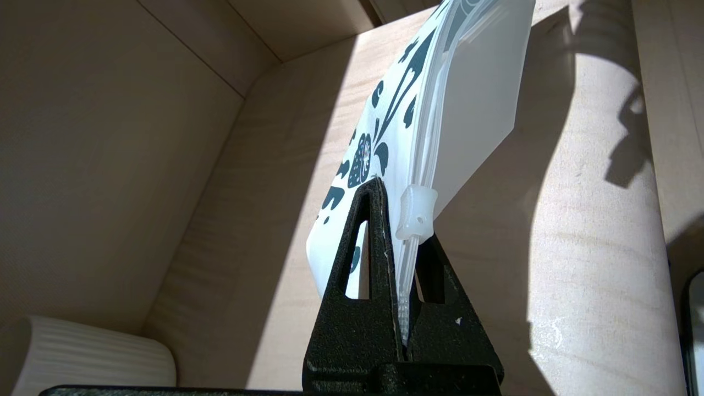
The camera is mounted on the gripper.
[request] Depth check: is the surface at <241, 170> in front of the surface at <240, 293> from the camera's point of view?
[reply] No.
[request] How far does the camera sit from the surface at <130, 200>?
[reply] Approximately 0.311 m.
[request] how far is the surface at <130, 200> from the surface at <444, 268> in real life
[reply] Approximately 0.313 m.
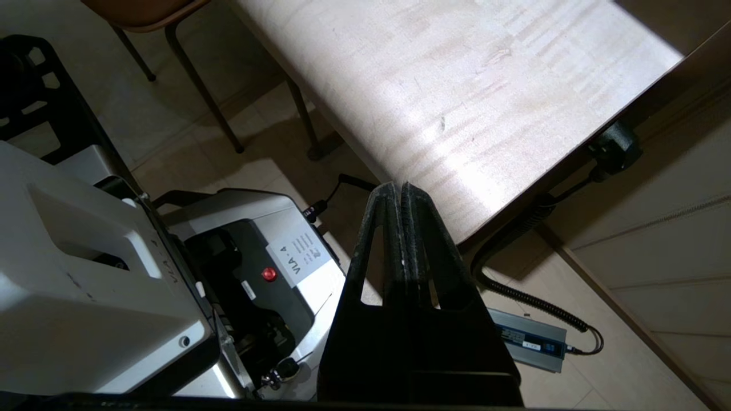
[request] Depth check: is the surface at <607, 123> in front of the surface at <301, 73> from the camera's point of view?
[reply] Yes.
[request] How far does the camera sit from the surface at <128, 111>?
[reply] Approximately 1.159 m.
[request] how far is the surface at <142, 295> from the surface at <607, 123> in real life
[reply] Approximately 0.391 m.
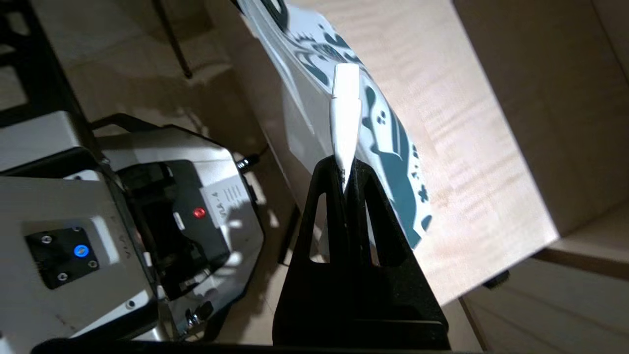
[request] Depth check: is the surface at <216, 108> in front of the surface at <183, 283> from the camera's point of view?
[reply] No.
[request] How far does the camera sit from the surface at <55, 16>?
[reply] Approximately 0.976 m.
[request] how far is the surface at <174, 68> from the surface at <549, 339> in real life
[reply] Approximately 1.265 m.
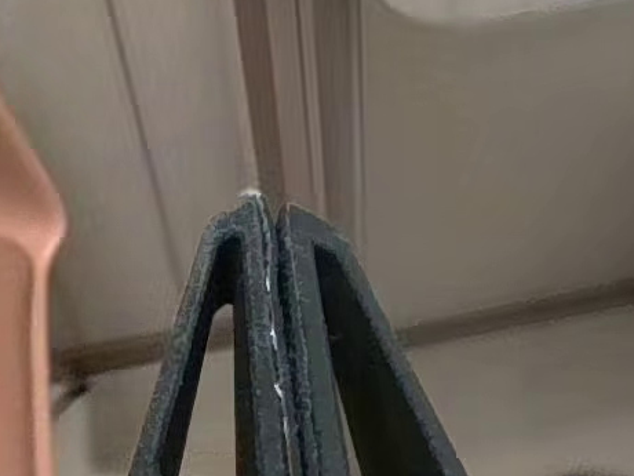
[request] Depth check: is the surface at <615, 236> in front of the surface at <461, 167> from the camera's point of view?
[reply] No.
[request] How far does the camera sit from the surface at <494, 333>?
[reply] Approximately 1.135 m.
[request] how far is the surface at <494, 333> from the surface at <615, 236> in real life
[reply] Approximately 0.180 m.
